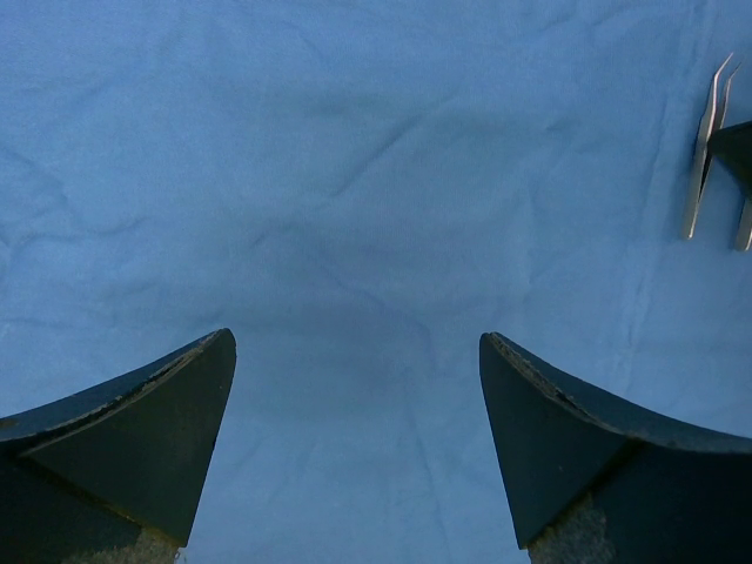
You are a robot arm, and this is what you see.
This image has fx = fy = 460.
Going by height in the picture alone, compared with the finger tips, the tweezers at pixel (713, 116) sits higher.
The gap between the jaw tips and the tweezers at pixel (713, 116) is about 0.308 meters.
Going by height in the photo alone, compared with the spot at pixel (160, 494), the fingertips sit higher.
